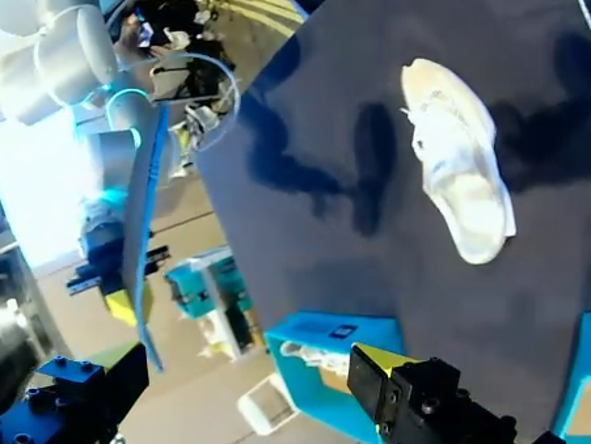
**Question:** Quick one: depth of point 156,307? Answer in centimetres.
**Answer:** 212.0

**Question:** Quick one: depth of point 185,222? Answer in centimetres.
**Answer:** 230.1

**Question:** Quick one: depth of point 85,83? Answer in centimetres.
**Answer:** 25.6

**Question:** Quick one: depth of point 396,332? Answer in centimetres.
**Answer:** 54.4

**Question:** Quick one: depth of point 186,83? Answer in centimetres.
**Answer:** 192.6

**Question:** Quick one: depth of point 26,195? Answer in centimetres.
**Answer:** 112.0

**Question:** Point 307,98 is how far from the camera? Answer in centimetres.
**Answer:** 55.3

